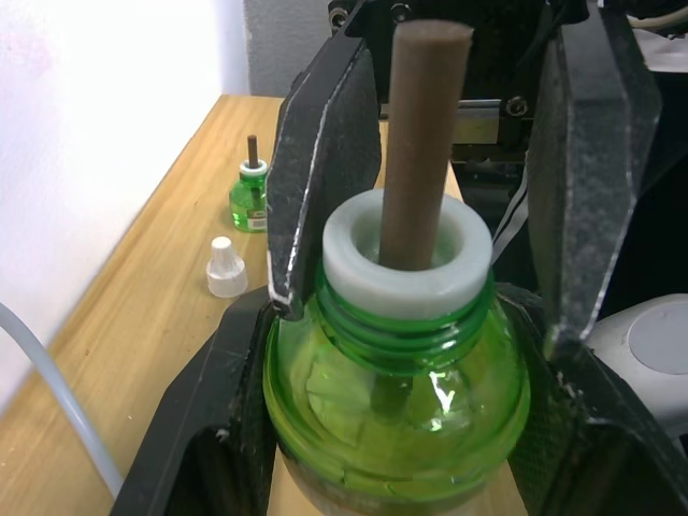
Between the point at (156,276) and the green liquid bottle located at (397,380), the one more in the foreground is the green liquid bottle located at (397,380).
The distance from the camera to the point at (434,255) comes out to 64mm.
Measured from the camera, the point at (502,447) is 63mm away.
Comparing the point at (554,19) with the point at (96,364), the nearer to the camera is the point at (554,19).
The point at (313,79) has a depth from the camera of 75mm.
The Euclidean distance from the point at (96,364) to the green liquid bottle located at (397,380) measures 229mm.
